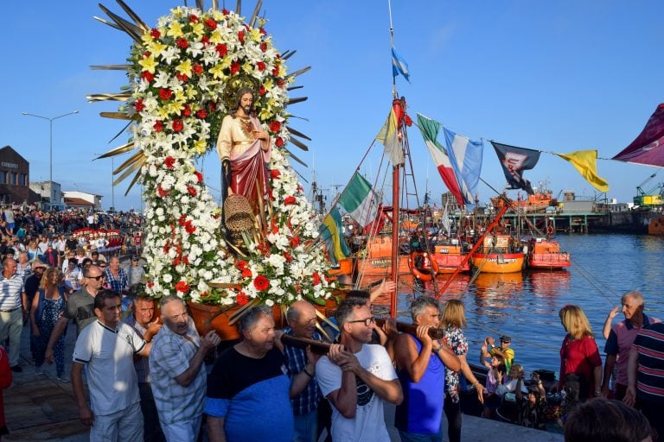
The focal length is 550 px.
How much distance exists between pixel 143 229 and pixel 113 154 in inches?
45.1

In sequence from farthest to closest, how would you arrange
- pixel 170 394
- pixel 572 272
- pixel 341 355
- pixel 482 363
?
pixel 572 272 → pixel 482 363 → pixel 170 394 → pixel 341 355

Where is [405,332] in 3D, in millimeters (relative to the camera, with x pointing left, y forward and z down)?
(-574, 4277, 869)

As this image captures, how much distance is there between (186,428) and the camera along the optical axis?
14.3 feet

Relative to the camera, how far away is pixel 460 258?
37969 mm

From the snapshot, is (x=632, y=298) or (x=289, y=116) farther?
(x=289, y=116)

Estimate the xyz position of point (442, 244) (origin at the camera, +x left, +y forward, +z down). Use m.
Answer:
(-7.92, 39.59, 1.71)

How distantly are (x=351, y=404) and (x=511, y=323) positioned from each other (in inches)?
836

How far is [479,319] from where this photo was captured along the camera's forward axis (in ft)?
78.8

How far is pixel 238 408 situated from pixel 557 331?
20.3 metres

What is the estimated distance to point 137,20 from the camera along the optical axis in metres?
7.16

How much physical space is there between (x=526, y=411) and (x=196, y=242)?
533cm

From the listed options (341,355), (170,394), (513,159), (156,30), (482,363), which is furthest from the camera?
(482,363)

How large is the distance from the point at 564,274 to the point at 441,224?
16.3 meters

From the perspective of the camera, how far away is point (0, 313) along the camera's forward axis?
8484 mm

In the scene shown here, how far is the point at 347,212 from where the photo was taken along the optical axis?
10773mm

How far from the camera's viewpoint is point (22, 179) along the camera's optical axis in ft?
181

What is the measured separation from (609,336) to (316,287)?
3413 millimetres

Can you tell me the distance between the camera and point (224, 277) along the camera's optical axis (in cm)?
628

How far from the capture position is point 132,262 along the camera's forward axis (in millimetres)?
11359

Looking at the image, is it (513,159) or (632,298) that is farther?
(513,159)

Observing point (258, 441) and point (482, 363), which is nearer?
point (258, 441)

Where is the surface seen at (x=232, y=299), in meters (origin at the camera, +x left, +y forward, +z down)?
(1.11, 6.10, 0.87)
